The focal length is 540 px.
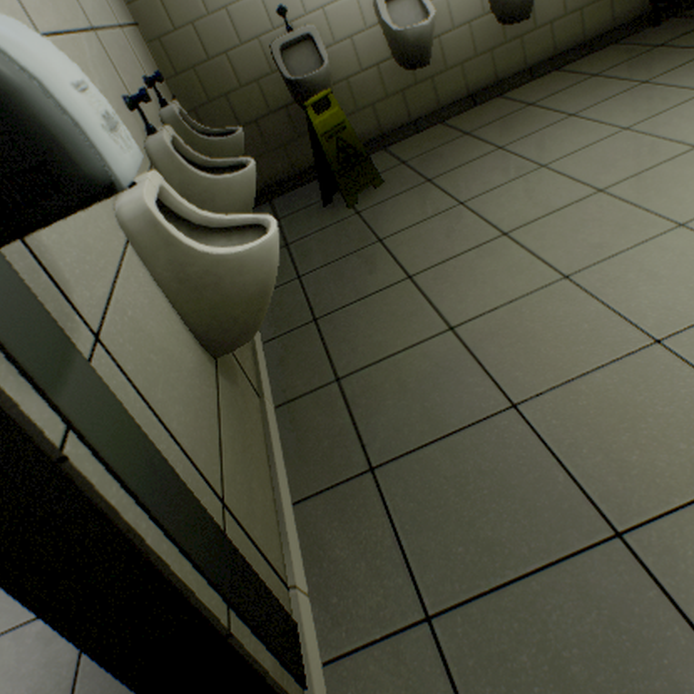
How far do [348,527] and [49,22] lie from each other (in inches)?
67.1

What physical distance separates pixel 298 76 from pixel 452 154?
1.25 meters

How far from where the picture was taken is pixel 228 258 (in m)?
1.42

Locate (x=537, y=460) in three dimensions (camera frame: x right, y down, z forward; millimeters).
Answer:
(540, 318, 1584)

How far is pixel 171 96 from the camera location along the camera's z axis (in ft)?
11.4

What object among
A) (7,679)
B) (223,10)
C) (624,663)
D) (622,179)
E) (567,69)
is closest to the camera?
(624,663)

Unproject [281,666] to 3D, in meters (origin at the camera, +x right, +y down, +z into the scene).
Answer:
(-0.14, 0.66, 1.16)

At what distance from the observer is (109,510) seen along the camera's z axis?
77cm

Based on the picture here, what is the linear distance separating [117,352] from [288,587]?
80cm

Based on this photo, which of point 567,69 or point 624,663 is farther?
point 567,69

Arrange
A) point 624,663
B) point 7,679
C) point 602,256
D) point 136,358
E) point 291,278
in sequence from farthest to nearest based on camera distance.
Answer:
point 291,278 > point 602,256 > point 7,679 > point 624,663 > point 136,358

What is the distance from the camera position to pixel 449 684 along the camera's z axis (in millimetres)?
1239

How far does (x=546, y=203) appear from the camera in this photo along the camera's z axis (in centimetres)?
267

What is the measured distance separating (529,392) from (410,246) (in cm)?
126

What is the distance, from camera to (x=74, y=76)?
2.14 ft

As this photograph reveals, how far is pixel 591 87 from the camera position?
3.64 metres

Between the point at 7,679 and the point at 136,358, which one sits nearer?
the point at 136,358

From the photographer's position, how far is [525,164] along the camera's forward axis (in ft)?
10.1

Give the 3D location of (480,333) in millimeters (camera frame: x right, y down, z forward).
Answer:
(510, -59, 2088)

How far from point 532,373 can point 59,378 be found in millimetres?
1503

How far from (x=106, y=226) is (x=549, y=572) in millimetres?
1331

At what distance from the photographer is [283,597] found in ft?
4.44
